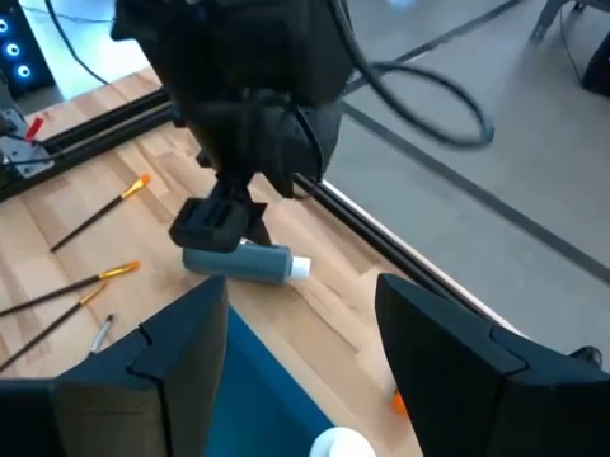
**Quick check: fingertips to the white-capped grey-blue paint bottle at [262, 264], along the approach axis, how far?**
37.6 centimetres.

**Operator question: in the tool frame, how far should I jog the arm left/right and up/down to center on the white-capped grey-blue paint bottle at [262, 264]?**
2.4 centimetres left, 17.5 centimetres down.

